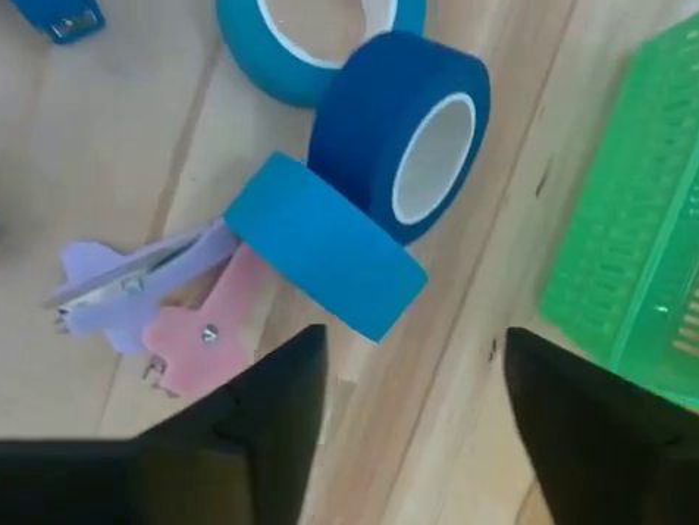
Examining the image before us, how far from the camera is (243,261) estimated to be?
172mm

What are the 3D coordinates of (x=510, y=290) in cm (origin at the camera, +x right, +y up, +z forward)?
(7.2, -1.2, 21.0)

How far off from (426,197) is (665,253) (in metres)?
0.16

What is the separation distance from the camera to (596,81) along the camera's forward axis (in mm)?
202

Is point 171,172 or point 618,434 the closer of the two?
point 618,434

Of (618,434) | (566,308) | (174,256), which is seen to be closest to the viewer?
(618,434)

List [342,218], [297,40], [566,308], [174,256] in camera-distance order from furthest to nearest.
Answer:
[566,308] → [297,40] → [174,256] → [342,218]

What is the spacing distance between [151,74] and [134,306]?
74 mm

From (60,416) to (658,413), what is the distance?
17.5cm

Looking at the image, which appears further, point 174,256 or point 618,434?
point 174,256

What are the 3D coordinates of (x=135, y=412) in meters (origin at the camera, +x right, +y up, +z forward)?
(-0.075, -0.053, 0.171)

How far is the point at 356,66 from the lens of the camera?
0.446ft

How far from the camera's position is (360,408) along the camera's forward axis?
0.20m

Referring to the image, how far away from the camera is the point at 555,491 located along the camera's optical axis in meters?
0.08

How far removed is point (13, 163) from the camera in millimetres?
146

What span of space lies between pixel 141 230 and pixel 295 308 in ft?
0.20

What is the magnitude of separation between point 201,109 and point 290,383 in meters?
0.11

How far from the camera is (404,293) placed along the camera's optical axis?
5.07 inches

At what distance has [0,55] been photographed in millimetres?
140

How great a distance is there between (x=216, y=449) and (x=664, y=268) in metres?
0.25

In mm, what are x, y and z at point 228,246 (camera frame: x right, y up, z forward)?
(-38, 5, 152)

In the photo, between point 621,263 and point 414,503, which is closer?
point 621,263

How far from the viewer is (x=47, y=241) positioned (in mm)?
152
